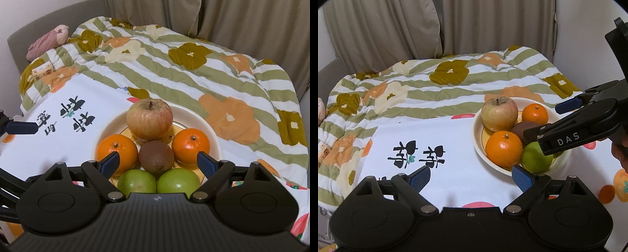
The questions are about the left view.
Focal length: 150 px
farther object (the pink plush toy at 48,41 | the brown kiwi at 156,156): The pink plush toy.
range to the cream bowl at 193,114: 25.2 centimeters.
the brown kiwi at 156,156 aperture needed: 4.6 centimeters.
